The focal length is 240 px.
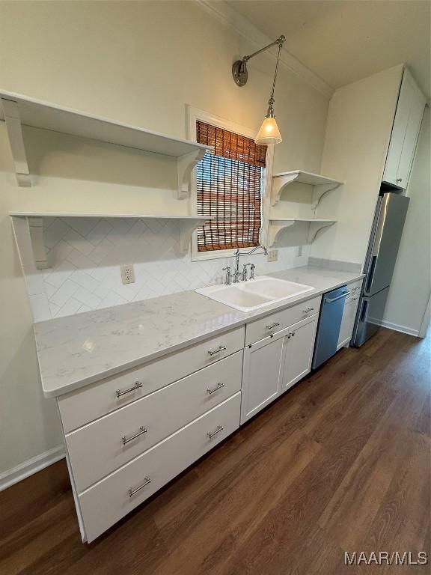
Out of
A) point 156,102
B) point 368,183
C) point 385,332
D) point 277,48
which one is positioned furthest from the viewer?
point 385,332

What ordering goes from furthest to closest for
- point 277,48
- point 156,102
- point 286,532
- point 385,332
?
point 385,332 → point 277,48 → point 156,102 → point 286,532

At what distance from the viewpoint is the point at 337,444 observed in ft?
5.23

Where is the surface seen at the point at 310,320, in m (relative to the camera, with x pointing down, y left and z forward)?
(0.26, -0.76, 1.90)

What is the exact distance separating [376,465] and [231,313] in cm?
132

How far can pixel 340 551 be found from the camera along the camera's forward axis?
1077mm

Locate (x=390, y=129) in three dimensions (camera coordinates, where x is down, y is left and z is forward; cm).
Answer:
(-143, -159, 214)

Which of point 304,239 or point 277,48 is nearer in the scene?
point 277,48

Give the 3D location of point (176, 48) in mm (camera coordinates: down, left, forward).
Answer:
(-1393, 225, 1373)

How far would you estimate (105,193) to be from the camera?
1.29 meters

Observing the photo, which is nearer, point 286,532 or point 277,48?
point 286,532

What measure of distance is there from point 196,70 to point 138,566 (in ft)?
8.54

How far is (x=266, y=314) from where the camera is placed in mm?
1453

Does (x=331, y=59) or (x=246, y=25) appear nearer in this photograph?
(x=246, y=25)

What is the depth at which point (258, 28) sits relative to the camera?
65.1 inches

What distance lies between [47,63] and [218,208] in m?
1.15

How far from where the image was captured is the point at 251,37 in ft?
5.44

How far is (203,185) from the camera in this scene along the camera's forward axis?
5.47 feet

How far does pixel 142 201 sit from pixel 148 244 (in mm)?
254

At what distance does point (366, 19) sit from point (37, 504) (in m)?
3.49

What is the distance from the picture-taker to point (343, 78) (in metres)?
2.24

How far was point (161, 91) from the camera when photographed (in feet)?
4.49

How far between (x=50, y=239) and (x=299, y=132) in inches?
91.5
